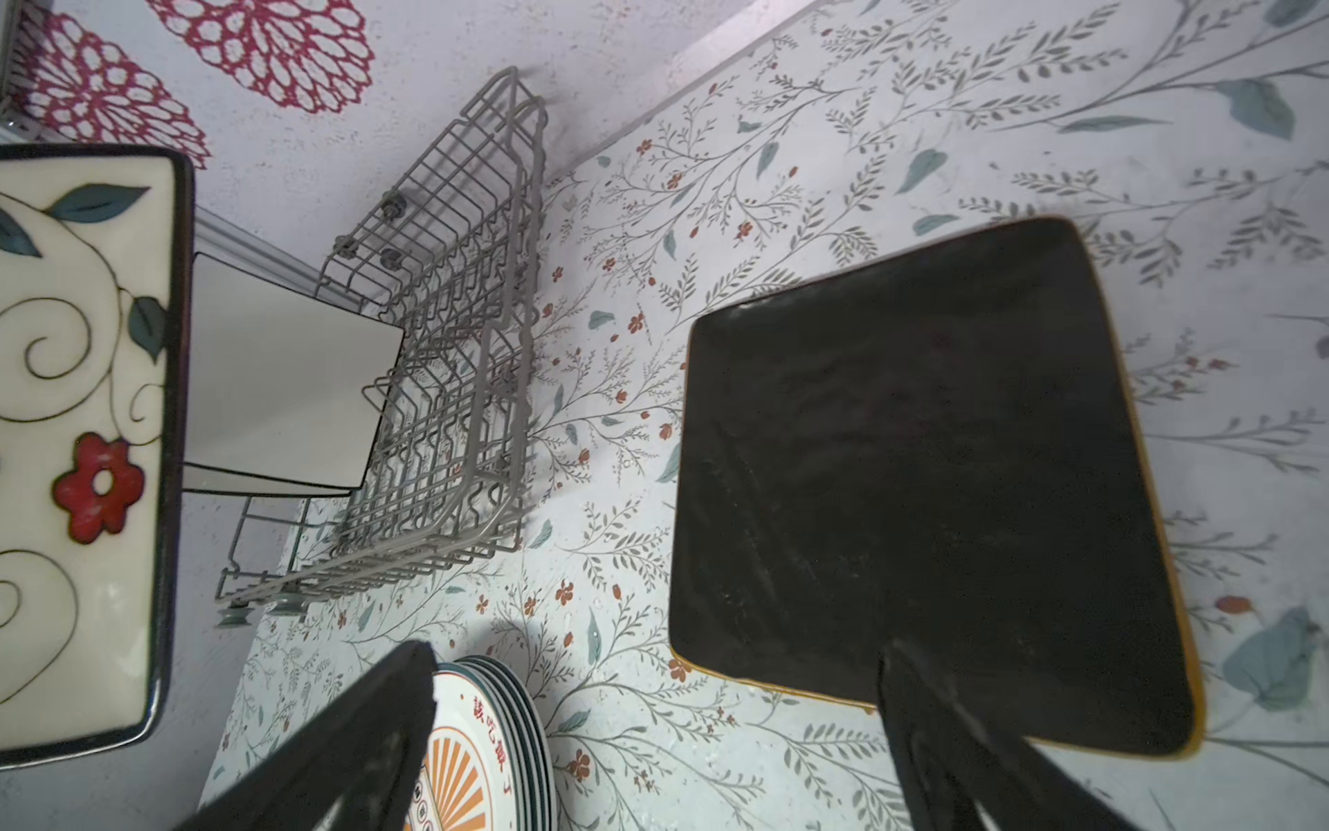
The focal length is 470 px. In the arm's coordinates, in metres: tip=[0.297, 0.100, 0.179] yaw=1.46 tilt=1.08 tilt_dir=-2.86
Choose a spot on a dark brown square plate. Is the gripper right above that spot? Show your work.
Dark brown square plate: pixel (921, 467)
Where the gripper would land: (858, 666)
Offset right in the image ≈ 0.045 m
Offset up in the image ≈ 0.077 m
Image right, in the arm's axes = (cos(yaw), sin(yaw)) = (cos(1.46), sin(1.46)) = (0.111, 0.994)
Image up, in the arm's axes = (-sin(yaw), cos(yaw)) = (-0.994, 0.111)
Move = offset right × image right + offset up × image up = 0.045 × (0.111, 0.994) + 0.077 × (-0.994, 0.111) = (-0.072, 0.053) m
Goal = tip + move = (0.297, 0.100) + (-0.072, 0.053) = (0.225, 0.153) m
Distance to move = √((-0.072)² + 0.053²) = 0.089 m
Lined up (within 0.02 m)? 0.089 ≥ 0.02, so no
